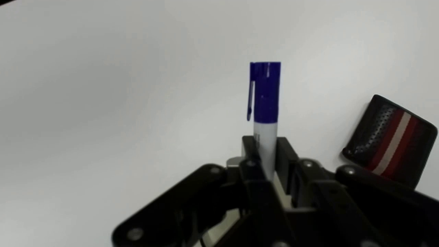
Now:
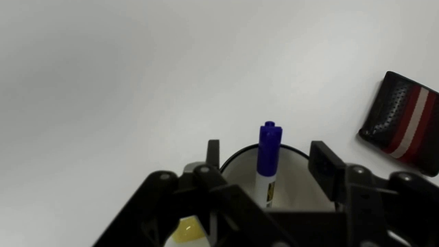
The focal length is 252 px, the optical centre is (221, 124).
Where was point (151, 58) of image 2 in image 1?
[156, 74]
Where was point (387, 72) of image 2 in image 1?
[374, 95]
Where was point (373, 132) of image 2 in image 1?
[355, 152]
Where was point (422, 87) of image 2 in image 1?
[405, 112]
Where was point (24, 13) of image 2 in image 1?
[46, 28]
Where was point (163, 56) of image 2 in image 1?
[167, 72]
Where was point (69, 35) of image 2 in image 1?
[84, 50]
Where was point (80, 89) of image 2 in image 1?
[92, 100]
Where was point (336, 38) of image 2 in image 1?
[329, 61]
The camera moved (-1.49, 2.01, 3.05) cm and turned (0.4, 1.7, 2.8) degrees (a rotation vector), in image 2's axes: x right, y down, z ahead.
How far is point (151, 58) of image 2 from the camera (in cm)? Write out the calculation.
In image 1: (156, 74)
Lens distortion: small
Without the rotation = (156, 74) rotated by (-0.4, -1.7, -2.8) degrees = (146, 79)
Shift in y = 79 - 58 = 21 px
Pixels from centre = 79 - 124 = -45 px
Depth = (focal length · move down - pixels from centre · move ahead) / shift = (252 · 2.01 - (-45) · 3.05) / 21 = (506.52 - (-137.25)) / 21 = 643.77 / 21 = 30.7 cm
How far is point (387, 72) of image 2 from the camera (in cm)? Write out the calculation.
In image 1: (374, 95)
Lens distortion: small
Without the rotation = (374, 95) rotated by (-0.4, -1.7, -2.8) degrees = (362, 90)
Shift in x = 362 - 387 = -25 px
Pixels from centre = 362 - 221 = 141 px
Depth = (focal length · move right - pixels from centre · move ahead) / shift = (252 · (-1.49) - 141 · 3.05) / (-25) = (-375.48 - 430.05) / (-25) = -805.53 / (-25) = 32.2 cm
